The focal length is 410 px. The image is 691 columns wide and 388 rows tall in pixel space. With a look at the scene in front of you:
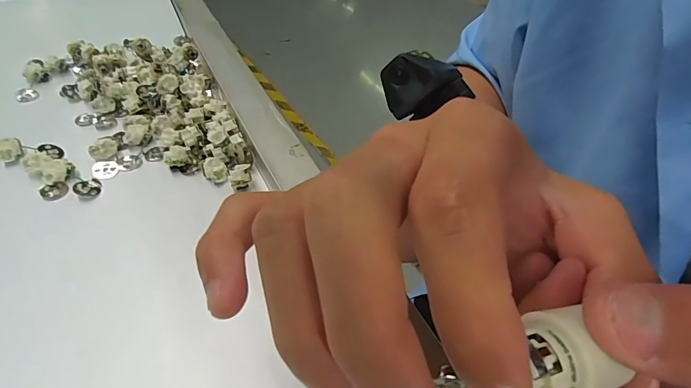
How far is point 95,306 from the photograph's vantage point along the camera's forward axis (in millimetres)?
409

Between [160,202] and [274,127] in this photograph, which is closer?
[274,127]

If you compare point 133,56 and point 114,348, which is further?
point 114,348

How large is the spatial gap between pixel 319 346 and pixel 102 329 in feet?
1.347

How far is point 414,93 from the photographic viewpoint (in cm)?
21.7

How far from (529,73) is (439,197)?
0.201 meters

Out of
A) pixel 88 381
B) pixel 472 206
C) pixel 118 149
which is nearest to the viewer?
pixel 472 206

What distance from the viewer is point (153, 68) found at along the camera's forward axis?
316mm

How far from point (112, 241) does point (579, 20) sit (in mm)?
426

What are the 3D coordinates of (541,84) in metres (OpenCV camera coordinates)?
(0.118, -0.066, 0.246)

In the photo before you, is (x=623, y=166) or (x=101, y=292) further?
(x=101, y=292)

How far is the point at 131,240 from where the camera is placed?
40.5 centimetres

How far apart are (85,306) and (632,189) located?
469 mm

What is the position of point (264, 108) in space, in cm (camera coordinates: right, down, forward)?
(-6.0, -6.4, 30.5)

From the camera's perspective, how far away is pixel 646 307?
0.282 feet

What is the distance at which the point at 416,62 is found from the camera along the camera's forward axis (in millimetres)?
214

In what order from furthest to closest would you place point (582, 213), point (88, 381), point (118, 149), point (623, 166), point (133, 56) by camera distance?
point (88, 381) → point (133, 56) → point (118, 149) → point (623, 166) → point (582, 213)

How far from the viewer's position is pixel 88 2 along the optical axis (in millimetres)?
413

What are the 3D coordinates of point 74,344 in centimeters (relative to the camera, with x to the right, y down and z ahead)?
(-27.0, 14.9, 40.5)

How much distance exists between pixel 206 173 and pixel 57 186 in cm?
9.4

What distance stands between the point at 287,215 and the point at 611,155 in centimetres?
20.3

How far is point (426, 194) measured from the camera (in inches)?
3.40

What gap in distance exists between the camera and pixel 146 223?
15.93 inches
